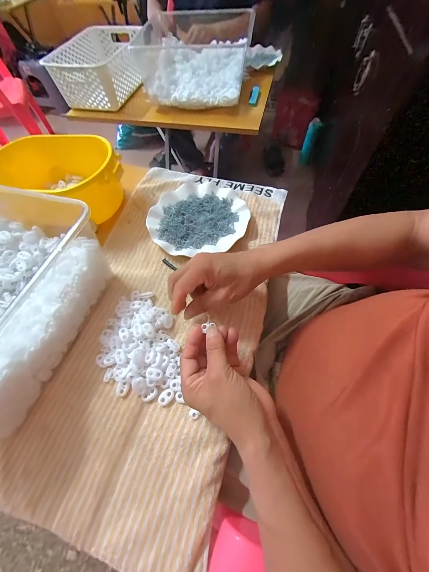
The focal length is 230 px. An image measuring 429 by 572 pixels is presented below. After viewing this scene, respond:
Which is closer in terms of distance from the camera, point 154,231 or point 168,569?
point 168,569

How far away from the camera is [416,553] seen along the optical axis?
15.6cm

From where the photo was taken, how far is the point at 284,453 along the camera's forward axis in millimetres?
227

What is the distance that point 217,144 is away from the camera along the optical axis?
0.997 m

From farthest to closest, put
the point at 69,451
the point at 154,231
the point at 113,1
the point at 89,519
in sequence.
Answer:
1. the point at 113,1
2. the point at 154,231
3. the point at 69,451
4. the point at 89,519

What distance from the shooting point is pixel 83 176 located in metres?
0.507

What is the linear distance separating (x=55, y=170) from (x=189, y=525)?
64.1 cm

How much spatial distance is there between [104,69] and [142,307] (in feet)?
2.237

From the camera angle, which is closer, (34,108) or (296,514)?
(296,514)

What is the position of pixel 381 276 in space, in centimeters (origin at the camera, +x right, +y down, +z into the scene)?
(24.0, -1.4, 33.7)

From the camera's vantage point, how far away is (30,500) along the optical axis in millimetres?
263

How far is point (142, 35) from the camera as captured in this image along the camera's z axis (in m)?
0.733

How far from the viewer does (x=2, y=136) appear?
1341 mm

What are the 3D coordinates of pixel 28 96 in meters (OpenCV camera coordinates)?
(-1.159, -1.174, 1.405)

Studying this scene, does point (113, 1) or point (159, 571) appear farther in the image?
point (113, 1)

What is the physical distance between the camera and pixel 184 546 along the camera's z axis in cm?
23.6

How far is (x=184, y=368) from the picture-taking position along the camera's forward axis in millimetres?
270

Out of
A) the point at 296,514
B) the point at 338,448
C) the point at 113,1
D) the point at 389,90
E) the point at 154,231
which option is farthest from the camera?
the point at 113,1

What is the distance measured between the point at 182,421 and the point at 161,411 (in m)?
0.031

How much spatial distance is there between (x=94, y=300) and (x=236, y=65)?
2.629 feet

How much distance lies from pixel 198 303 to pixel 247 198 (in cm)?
28.3

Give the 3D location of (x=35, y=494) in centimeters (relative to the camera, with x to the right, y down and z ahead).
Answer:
(-20.9, 24.3, 26.4)

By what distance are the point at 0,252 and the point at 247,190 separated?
452 millimetres
